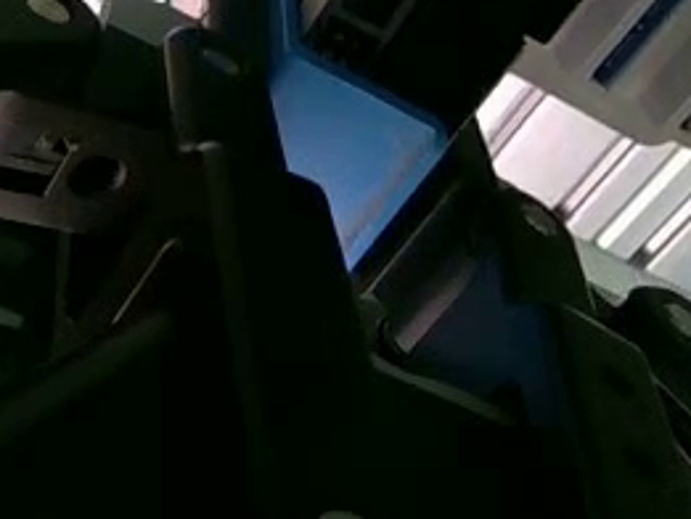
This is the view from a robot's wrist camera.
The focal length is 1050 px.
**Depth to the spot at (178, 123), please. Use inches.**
Estimated at 4.0 in.

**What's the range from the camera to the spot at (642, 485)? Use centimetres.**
It's about 8.9 cm away.

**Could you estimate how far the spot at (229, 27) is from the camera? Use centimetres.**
I'd estimate 12.5 cm.

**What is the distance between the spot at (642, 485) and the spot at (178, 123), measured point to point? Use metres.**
Estimated: 0.052 m.

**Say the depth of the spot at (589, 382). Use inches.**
About 3.8 in.

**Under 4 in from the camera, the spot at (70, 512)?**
Yes

